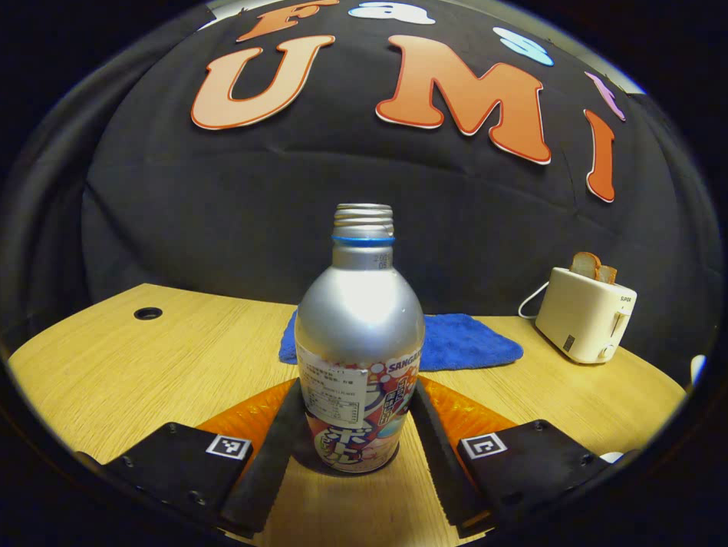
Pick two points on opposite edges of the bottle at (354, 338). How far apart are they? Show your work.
Physical span: about 5.0 cm
Edge pixels: (294, 338), (423, 338)
Span in pixels = 423 - 294 = 129 px
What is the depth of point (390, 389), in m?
0.09
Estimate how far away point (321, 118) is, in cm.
23.8
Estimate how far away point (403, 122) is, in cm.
23.1
